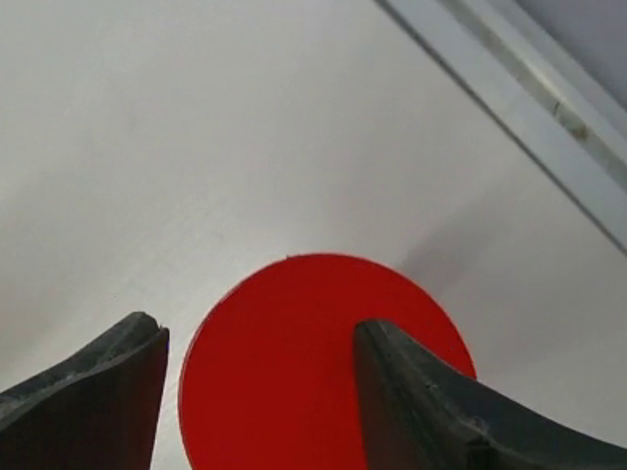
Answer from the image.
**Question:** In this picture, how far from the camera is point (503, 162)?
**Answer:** 33.8 cm

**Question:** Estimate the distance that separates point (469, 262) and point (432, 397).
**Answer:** 25.3 cm

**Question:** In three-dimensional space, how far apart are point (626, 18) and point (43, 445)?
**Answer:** 32.0 cm

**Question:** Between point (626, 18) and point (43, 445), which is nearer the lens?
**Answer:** point (43, 445)

